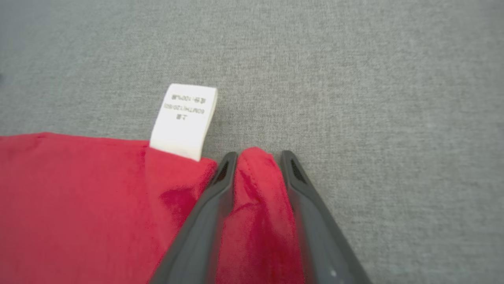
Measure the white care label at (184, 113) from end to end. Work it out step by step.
Physical size ≈ 3.3 cm
Edges: (173, 153), (193, 85)
Size in pixels = √((193 − 173)² + (153 − 85)²) = 71 px
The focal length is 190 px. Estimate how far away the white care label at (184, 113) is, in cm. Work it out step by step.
Depth = focal length × physical size ÷ size in pixels = 190 × 3.3 ÷ 71 = 8.8 cm
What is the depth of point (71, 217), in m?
0.104
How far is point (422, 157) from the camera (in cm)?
8.9
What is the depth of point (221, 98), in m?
0.113
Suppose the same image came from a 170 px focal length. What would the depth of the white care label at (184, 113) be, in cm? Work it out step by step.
Depth = focal length × physical size ÷ size in pixels = 170 × 3.3 ÷ 71 = 7.9 cm
